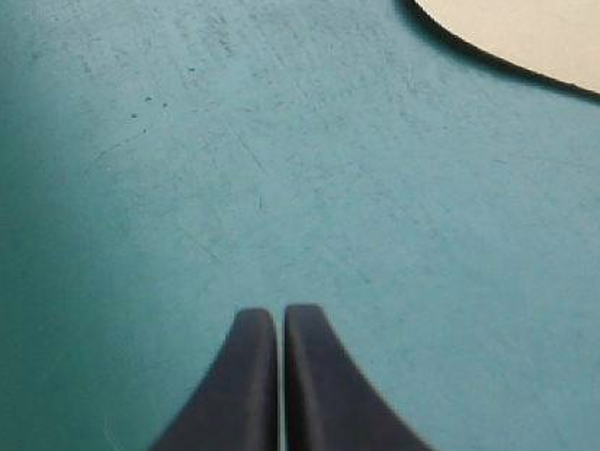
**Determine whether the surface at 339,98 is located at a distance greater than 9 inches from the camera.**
yes

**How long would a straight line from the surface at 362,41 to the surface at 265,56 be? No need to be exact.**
2 inches

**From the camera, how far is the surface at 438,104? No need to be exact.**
14 inches

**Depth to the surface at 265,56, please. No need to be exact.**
15 inches

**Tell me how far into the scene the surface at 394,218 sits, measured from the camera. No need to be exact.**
13 inches

